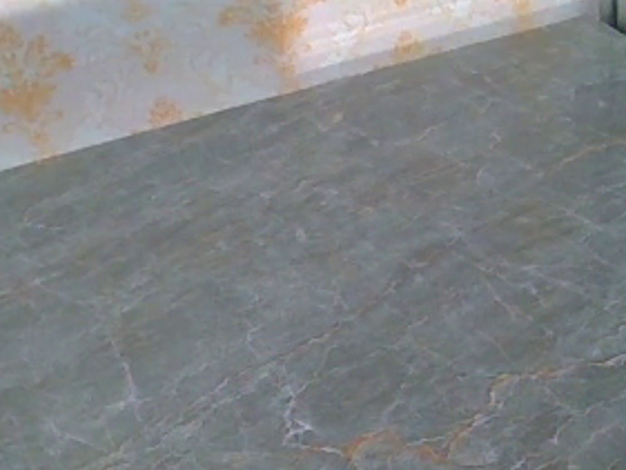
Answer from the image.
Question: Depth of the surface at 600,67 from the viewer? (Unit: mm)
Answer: 429 mm

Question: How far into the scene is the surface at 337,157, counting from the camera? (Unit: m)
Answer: 0.400 m

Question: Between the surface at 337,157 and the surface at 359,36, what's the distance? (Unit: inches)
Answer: 5.0 in

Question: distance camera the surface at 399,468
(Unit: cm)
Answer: 23.9 cm

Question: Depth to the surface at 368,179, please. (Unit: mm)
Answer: 377 mm

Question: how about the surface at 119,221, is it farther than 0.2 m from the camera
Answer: yep

